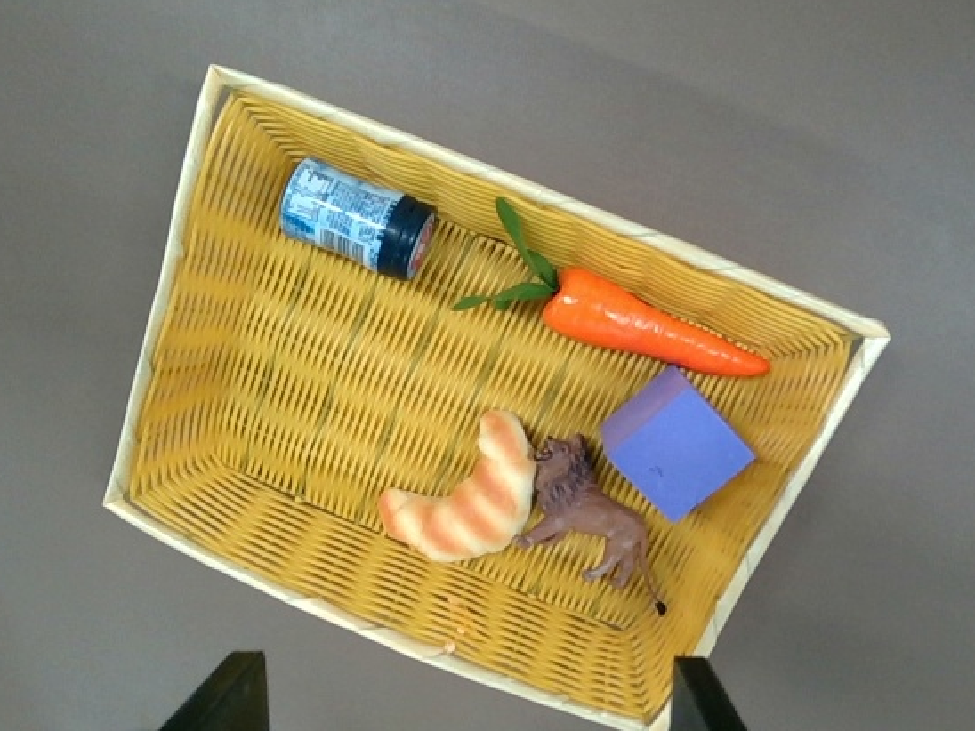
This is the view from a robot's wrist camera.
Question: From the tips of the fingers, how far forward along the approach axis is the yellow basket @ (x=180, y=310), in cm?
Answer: 25.8

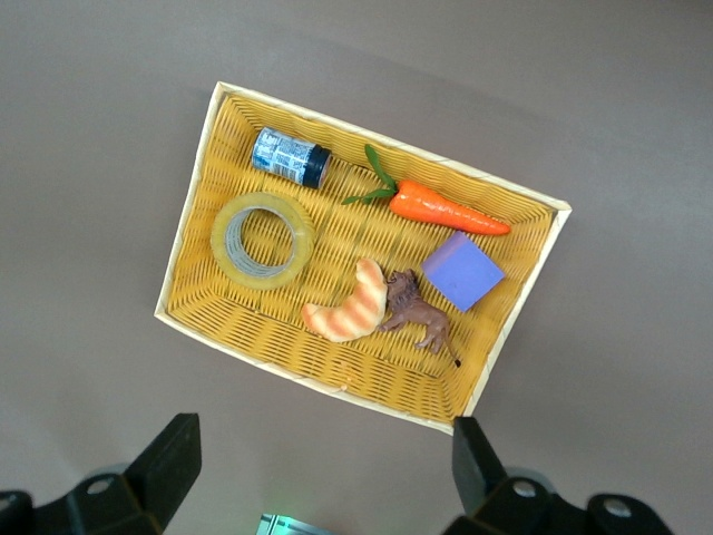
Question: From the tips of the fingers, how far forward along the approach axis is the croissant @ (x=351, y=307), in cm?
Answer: 34.8

